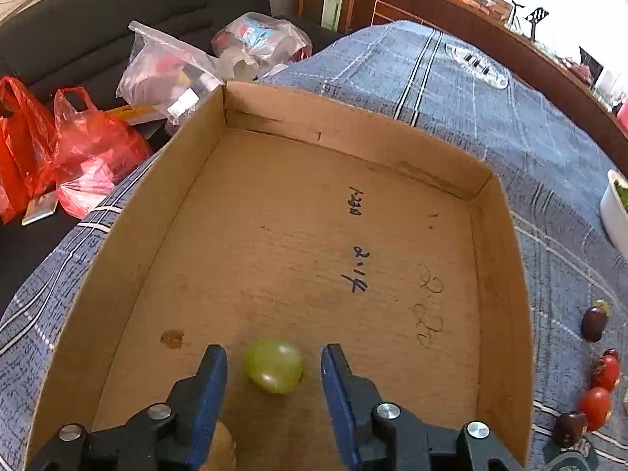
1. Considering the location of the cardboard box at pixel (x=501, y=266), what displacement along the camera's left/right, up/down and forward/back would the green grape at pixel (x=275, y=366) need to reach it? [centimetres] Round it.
right: 14 cm, up: 4 cm, forward: 4 cm
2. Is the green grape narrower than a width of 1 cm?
no
